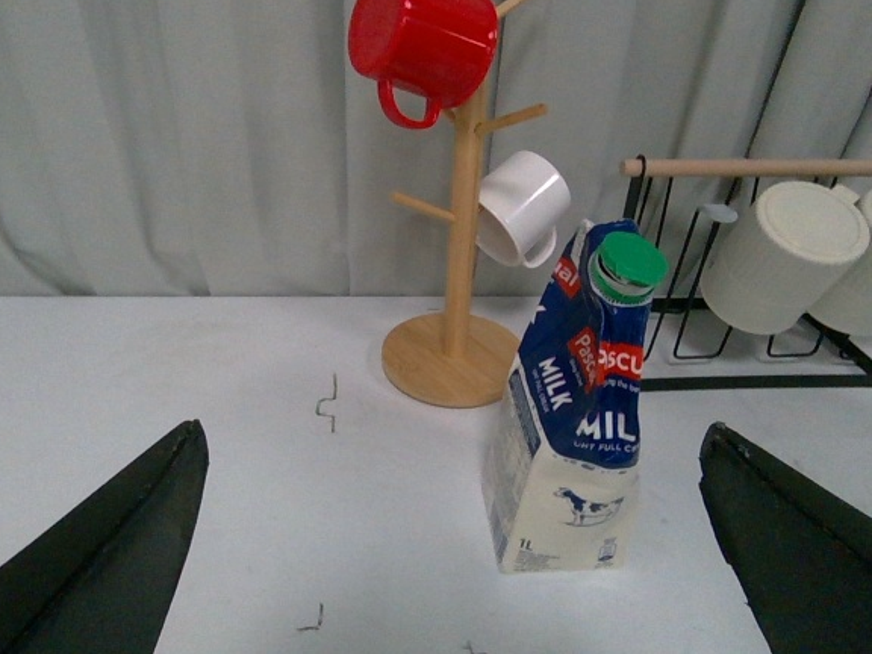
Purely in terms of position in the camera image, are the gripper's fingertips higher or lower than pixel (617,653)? higher
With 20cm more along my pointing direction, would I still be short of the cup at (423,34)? yes
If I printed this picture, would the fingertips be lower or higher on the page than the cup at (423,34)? lower
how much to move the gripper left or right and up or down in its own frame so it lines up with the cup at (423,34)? right: 1.2cm, up: 2.9cm
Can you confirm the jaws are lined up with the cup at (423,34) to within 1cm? no
